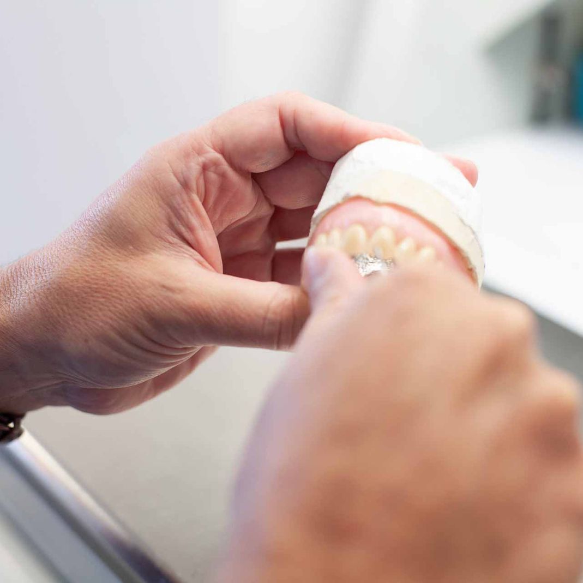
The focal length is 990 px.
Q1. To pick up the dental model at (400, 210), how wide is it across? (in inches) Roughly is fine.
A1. About 2 in.

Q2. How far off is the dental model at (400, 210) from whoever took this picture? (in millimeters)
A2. About 323 mm.

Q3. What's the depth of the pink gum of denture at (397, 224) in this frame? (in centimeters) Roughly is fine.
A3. About 32 cm.

